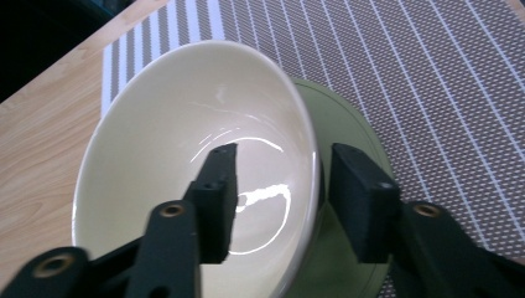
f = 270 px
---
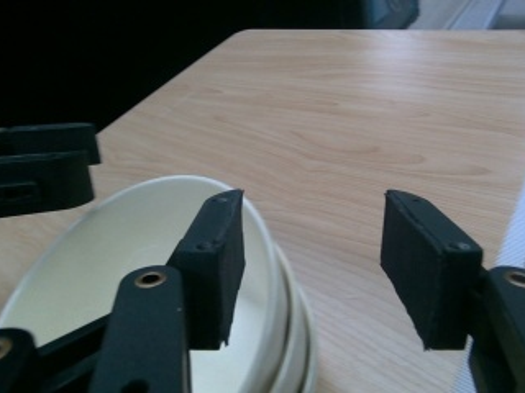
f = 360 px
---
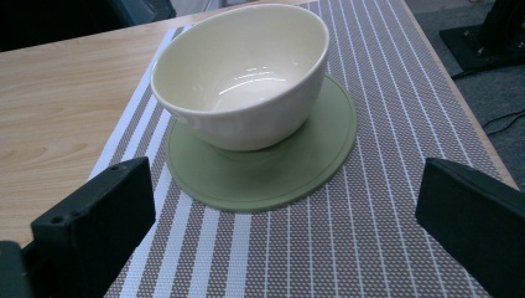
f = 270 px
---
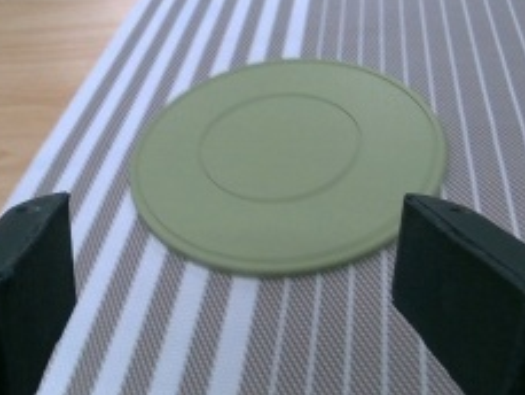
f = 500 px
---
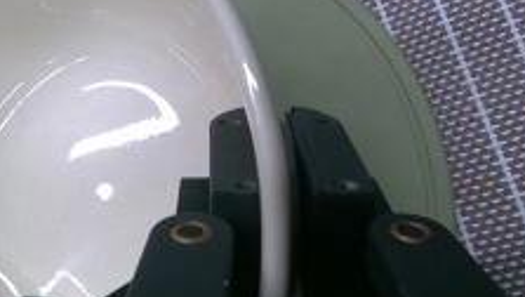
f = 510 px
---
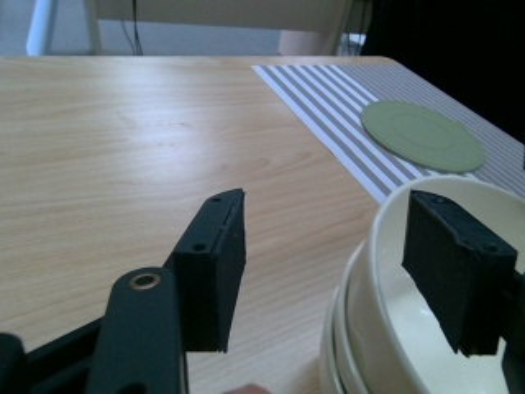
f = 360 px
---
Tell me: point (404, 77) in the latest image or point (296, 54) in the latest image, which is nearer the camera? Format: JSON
{"answer": "point (404, 77) in the latest image"}
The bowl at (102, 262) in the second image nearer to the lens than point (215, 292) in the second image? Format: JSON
{"answer": false}
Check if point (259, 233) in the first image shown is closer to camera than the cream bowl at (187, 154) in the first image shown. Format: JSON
{"answer": true}
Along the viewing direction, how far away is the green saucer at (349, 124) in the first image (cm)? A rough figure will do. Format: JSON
{"answer_cm": 14}
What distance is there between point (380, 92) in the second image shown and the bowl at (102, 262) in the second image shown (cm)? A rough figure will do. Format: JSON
{"answer_cm": 33}
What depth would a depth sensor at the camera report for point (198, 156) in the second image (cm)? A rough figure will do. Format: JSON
{"answer_cm": 39}
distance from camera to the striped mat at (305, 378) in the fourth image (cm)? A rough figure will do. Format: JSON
{"answer_cm": 18}
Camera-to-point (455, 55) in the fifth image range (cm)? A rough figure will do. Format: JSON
{"answer_cm": 12}
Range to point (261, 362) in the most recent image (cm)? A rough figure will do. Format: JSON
{"answer_cm": 20}
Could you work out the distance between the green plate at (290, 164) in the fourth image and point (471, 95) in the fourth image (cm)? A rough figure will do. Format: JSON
{"answer_cm": 11}
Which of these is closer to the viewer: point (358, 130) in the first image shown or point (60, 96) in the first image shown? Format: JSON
{"answer": "point (358, 130) in the first image shown"}
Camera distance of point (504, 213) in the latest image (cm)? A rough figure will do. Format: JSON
{"answer_cm": 16}
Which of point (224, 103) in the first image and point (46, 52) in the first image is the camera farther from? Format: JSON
{"answer": "point (46, 52) in the first image"}
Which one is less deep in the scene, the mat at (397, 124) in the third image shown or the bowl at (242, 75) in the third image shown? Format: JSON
{"answer": "mat"}
